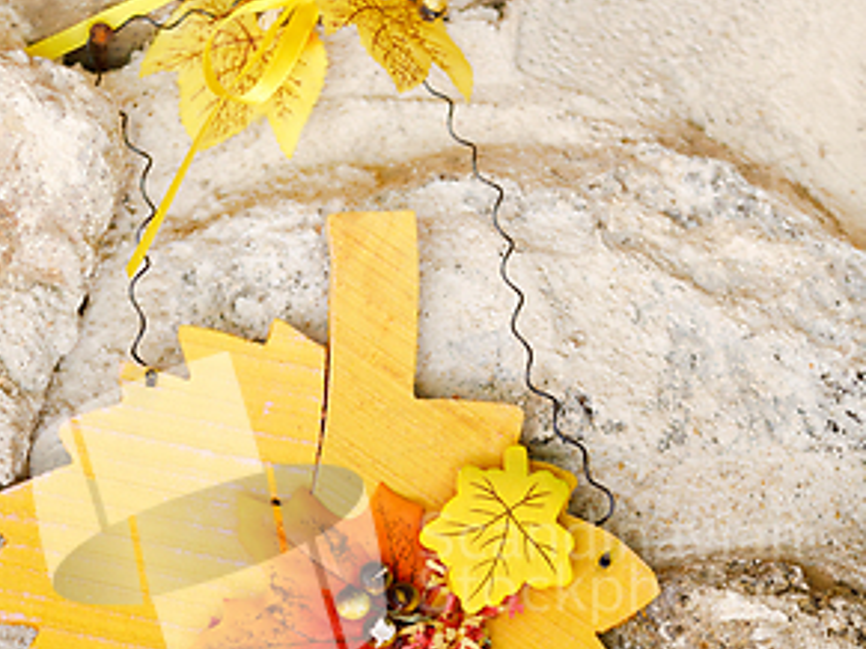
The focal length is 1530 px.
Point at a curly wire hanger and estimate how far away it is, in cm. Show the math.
Pixel: (519, 311)
Edges: (430, 84), (602, 525)
Apparent size = √((602 - 430)² + (525 - 84)²) = 473 px
Real size ≈ 12.5 cm
Distance from the camera = focal length × real size / apparent size = 1530 × 12.5 / 473 = 40.4 cm
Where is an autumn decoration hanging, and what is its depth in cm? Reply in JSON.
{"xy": [287, 620], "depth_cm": 38.3}
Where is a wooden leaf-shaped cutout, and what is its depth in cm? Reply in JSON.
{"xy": [180, 620], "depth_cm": 39.0}
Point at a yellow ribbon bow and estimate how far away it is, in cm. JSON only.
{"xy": [281, 40], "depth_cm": 40.7}
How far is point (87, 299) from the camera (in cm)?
42.4
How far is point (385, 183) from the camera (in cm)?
42.1
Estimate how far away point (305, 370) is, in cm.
39.3
